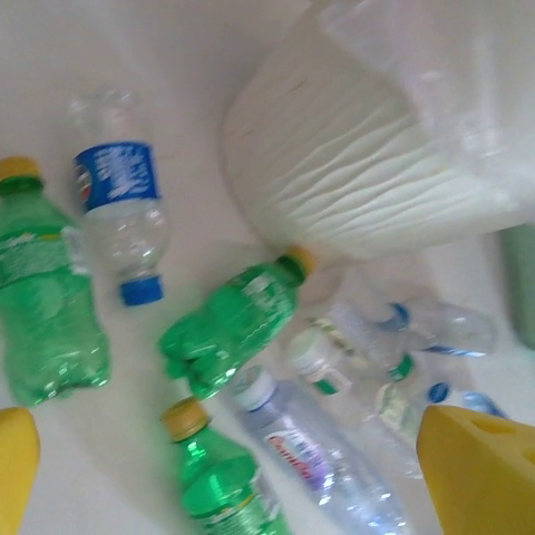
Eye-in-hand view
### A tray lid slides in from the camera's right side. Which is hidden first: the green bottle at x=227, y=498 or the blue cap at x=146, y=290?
the green bottle

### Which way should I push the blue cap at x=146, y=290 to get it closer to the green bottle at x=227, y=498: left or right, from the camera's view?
right

